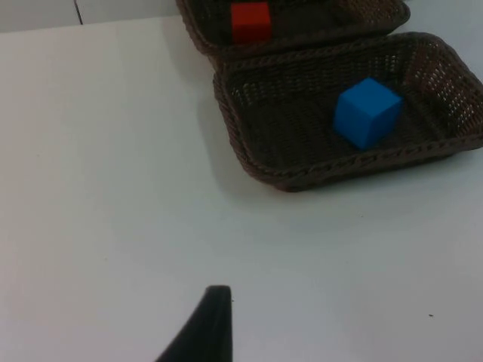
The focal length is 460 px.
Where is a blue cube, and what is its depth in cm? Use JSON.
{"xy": [367, 111], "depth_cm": 49.7}
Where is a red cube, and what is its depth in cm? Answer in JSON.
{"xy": [250, 16], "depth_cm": 60.9}
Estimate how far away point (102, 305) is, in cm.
42.4
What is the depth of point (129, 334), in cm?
40.6
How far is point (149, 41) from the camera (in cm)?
69.6
